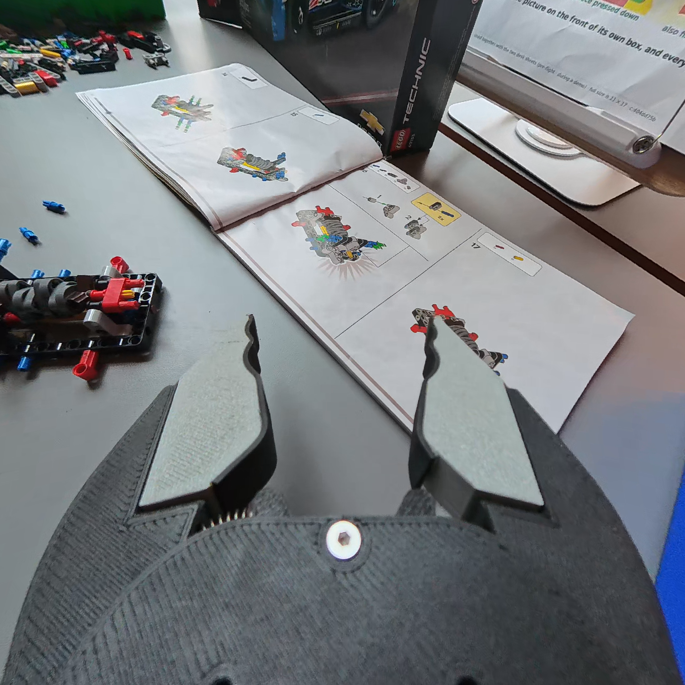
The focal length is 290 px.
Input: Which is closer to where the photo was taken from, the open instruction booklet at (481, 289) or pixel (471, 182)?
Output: The open instruction booklet at (481, 289)
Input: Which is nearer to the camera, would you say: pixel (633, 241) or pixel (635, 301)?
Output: Pixel (635, 301)
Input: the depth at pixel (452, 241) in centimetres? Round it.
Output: 25 centimeters
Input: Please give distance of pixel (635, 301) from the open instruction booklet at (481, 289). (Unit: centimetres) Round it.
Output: 14 centimeters
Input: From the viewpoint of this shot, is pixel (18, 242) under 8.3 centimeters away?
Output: No
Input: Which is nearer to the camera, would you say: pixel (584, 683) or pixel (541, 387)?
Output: Pixel (584, 683)
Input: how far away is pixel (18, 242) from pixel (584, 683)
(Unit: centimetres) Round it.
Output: 33 centimeters
